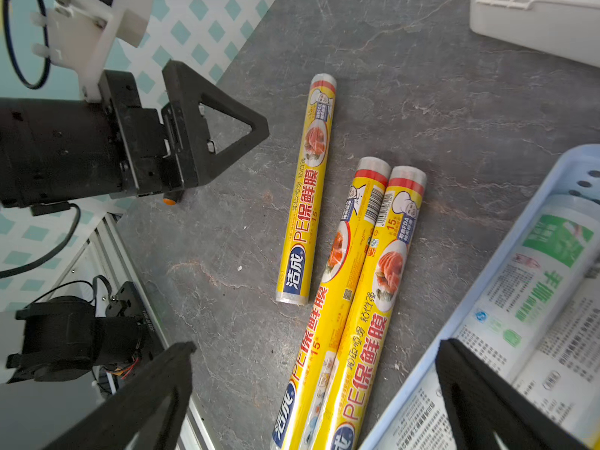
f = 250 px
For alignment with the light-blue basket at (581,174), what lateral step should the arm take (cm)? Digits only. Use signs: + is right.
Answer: 20.5
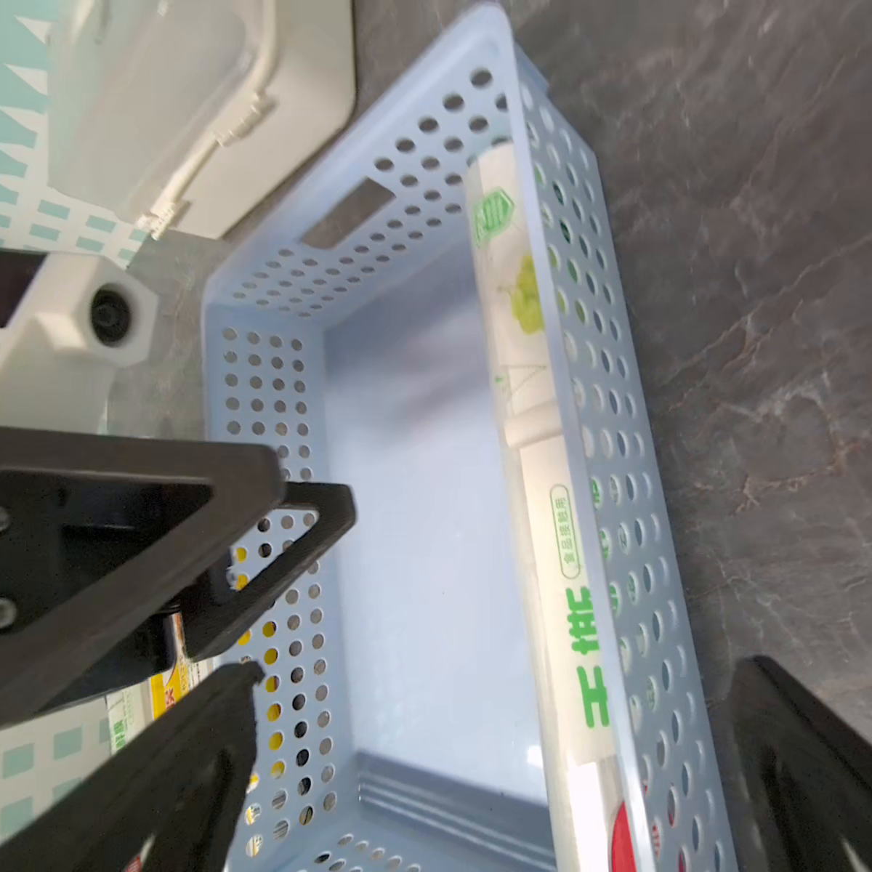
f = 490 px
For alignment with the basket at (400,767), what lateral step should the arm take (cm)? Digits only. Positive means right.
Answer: -5.5
